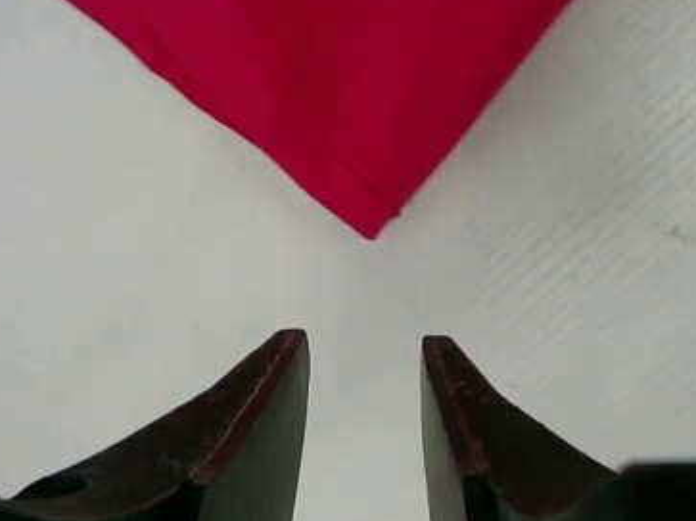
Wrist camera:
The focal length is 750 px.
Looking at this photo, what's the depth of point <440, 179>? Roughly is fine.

I'd say 23 centimeters.

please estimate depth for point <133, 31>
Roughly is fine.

Maybe 23 centimeters.

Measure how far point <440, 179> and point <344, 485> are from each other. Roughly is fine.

About 13 centimeters.

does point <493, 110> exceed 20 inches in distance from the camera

no

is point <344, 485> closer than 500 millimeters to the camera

yes

